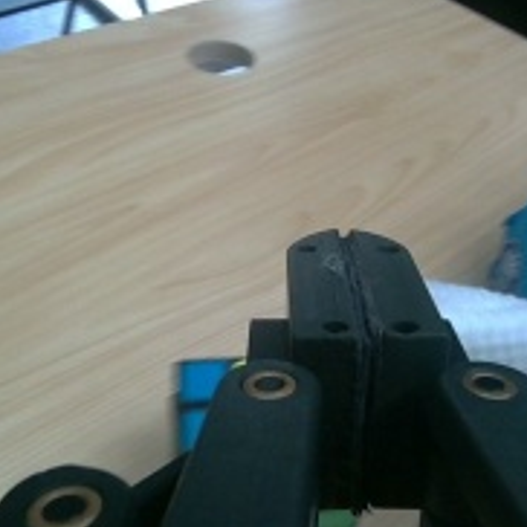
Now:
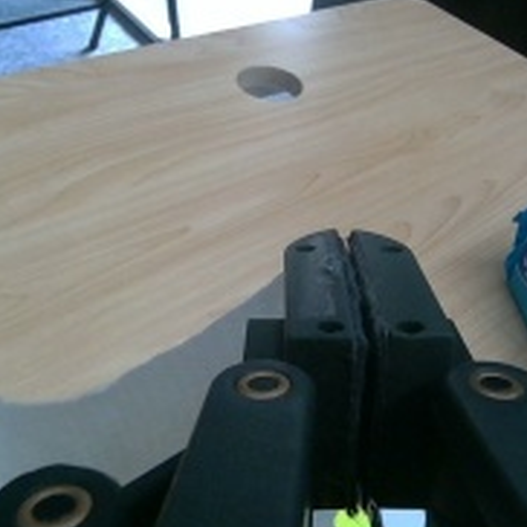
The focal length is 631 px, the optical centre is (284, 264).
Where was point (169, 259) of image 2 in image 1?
[117, 236]
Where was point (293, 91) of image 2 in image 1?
[246, 64]
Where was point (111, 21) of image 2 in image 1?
[81, 12]
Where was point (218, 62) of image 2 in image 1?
[169, 39]
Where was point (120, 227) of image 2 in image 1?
[67, 208]
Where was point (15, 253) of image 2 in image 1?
out of view
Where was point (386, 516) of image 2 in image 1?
hidden
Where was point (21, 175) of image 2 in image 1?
out of view
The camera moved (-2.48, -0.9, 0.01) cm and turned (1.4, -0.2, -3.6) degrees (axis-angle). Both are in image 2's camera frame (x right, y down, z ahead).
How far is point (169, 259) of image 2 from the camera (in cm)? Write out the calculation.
In image 1: (117, 236)
Lens distortion: small
With the camera's turn undone = (117, 236) rotated by (-1.4, 0.2, 3.6) degrees = (121, 241)
Parallax in x = 121 − 169 = -48 px
Pixels from centre = 121 − 284 = -163 px
Depth = (focal length × move right − pixels from centre × move ahead) ÷ parallax = (631 × (-2.48) − (-163) × 0.01) ÷ (-48) = (-1564.88 − (-1.63)) ÷ (-48) = -1563.25 ÷ (-48) = 32.6 cm
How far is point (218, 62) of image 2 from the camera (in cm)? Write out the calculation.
In image 1: (169, 39)
Lens distortion: small
With the camera's turn undone = (169, 39) rotated by (-1.4, 0.2, 3.6) degrees = (186, 50)
Parallax in x = 186 − 218 = -32 px
Pixels from centre = 186 − 284 = -98 px
Depth = (focal length × move right − pixels from centre × move ahead) ÷ parallax = (631 × (-2.48) − (-98) × 0.01) ÷ (-32) = (-1564.88 − (-0.98)) ÷ (-32) = -1563.9 ÷ (-32) = 48.9 cm
